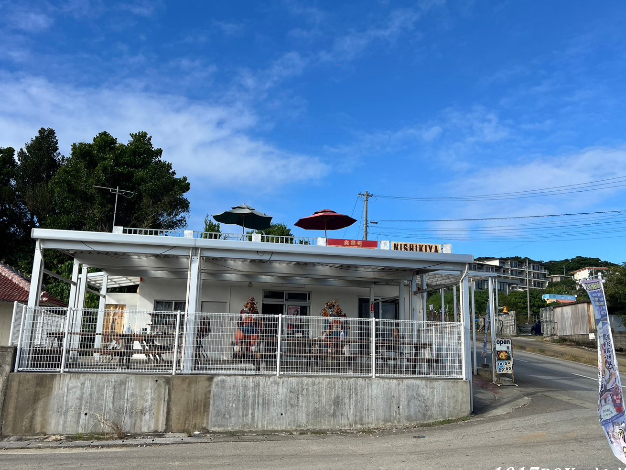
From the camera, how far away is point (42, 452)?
313 inches

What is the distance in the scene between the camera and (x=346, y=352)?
33.4 feet

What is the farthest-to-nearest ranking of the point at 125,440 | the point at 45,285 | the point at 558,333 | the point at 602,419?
the point at 558,333, the point at 45,285, the point at 125,440, the point at 602,419

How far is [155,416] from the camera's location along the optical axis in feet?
30.9

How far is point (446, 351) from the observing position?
10838 millimetres

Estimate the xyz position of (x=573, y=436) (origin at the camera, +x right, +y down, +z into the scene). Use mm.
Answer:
(4564, 3536, 8564)

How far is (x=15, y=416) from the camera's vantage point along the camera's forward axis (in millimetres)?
9097

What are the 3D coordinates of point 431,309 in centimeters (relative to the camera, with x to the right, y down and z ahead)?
(554, 348, 2282)

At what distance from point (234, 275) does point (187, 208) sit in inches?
631

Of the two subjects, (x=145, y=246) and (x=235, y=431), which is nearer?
(x=235, y=431)

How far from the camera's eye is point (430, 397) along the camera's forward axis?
33.9ft

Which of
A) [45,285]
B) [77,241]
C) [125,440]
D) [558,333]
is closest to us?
[125,440]

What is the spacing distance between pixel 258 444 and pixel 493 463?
12.8ft

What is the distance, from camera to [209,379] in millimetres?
9693

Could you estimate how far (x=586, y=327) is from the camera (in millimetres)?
30256

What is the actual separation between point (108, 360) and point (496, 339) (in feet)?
35.9

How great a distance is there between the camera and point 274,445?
27.8 feet

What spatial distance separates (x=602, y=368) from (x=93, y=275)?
15.6m

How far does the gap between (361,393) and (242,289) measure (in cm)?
645

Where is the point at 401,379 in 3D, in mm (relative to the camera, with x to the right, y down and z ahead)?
(1865, 3070, 10293)

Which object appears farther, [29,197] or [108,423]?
[29,197]

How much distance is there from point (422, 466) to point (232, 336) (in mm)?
4546

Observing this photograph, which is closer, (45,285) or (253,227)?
(253,227)
